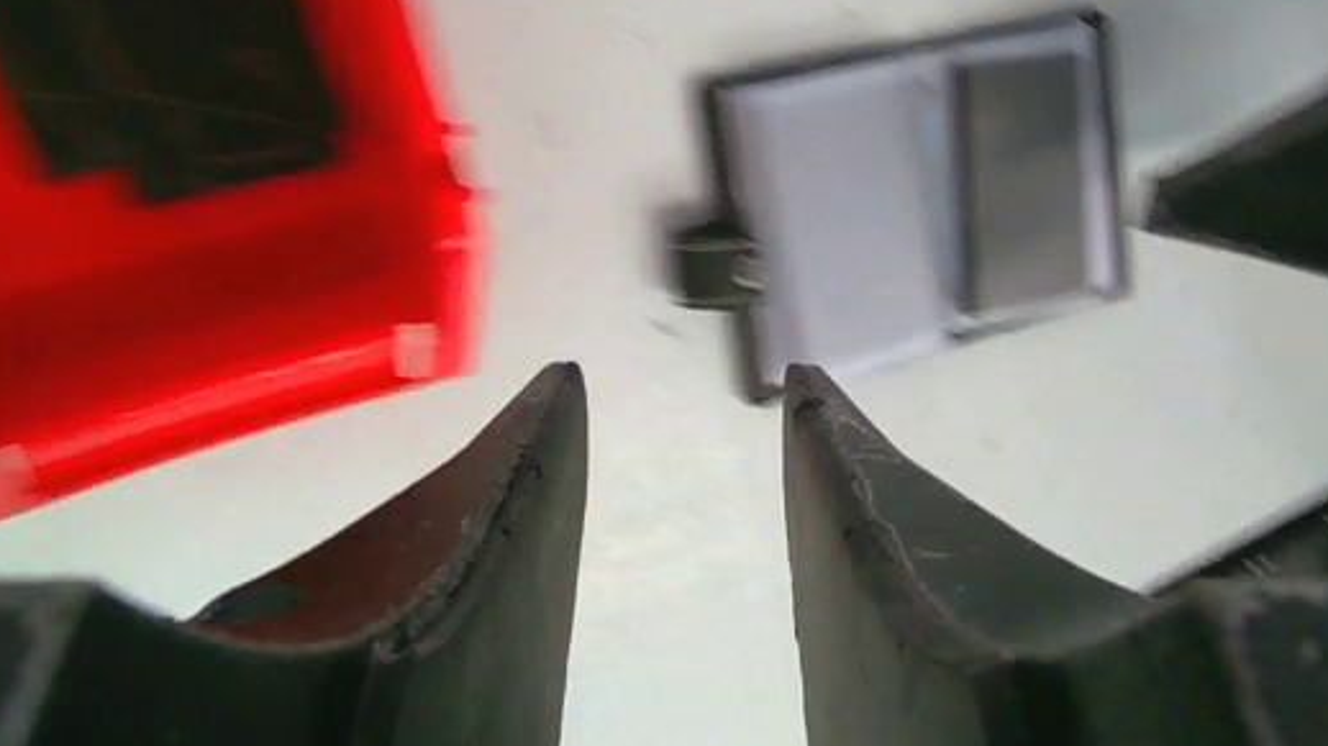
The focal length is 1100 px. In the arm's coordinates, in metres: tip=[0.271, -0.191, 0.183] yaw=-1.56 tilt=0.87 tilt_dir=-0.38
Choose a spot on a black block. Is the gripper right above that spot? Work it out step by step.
Black block: pixel (129, 24)
Where the gripper would land: (487, 294)
Gap right in the image ~ -0.073 m
Gap up in the image ~ 0.065 m
Image right, in the arm's axes = (cos(yaw), sin(yaw)) = (cos(-1.56), sin(-1.56)) = (0.011, -1.000)
Image up, in the arm's axes = (-sin(yaw), cos(yaw)) = (1.000, 0.011)
Move = gap right * image right + gap up * image up = -0.073 * (0.011, -1.000) + 0.065 * (1.000, 0.011) = (0.064, 0.074) m
Goal = tip + move = (0.271, -0.191) + (0.064, 0.074) = (0.335, -0.117) m
Length of the move = sqrt(0.064**2 + 0.074**2) = 0.098 m
Lined up (within 0.02 m)? 0.098 >= 0.02, so no
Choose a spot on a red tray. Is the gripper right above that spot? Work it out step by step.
Red tray: pixel (244, 293)
Where the gripper would land: (487, 294)
Gap right in the image ~ -0.050 m
Gap up in the image ~ -0.002 m
Image right, in the arm's axes = (cos(yaw), sin(yaw)) = (cos(-1.56), sin(-1.56)) = (0.011, -1.000)
Image up, in the arm's axes = (-sin(yaw), cos(yaw)) = (1.000, 0.011)
Move = gap right * image right + gap up * image up = -0.050 * (0.011, -1.000) + (-0.002) * (1.000, 0.011) = (-0.003, 0.050) m
Goal = tip + move = (0.271, -0.191) + (-0.003, 0.050) = (0.268, -0.141) m
Length of the move = sqrt((-0.003)**2 + 0.050**2) = 0.050 m
Lined up (within 0.02 m)? 0.050 >= 0.02, so no
